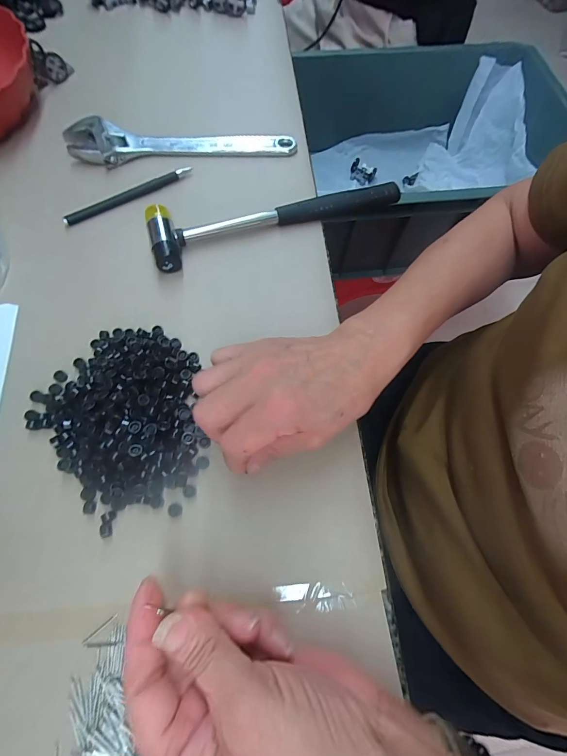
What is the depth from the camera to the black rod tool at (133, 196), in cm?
34.2
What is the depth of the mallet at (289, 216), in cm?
33.3
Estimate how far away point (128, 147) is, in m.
0.36
